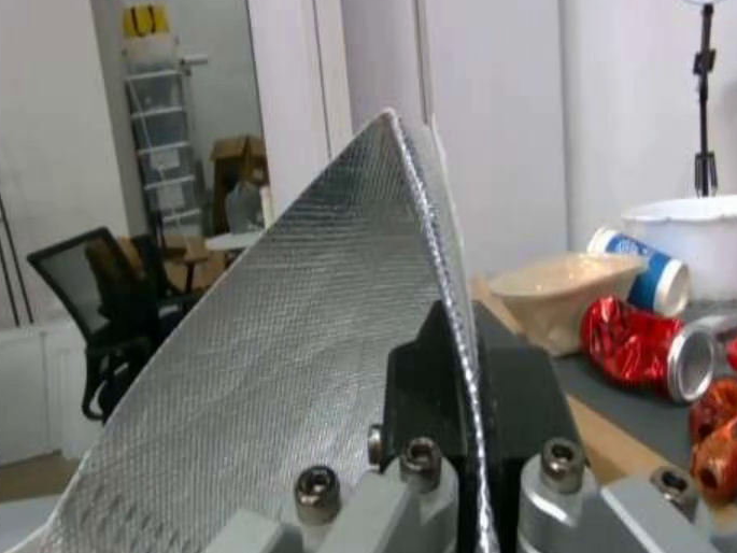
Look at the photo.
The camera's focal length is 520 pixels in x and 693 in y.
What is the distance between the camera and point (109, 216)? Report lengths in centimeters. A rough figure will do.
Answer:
The camera is 332 cm from point (109, 216).
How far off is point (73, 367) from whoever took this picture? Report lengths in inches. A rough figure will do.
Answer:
The camera is 108 in from point (73, 367).
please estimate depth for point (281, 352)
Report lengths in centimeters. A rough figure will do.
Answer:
About 17 cm from the camera.
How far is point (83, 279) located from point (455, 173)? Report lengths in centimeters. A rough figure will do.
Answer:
Just about 153 cm.
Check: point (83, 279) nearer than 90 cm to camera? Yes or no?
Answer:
No.
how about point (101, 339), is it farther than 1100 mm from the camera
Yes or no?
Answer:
Yes.
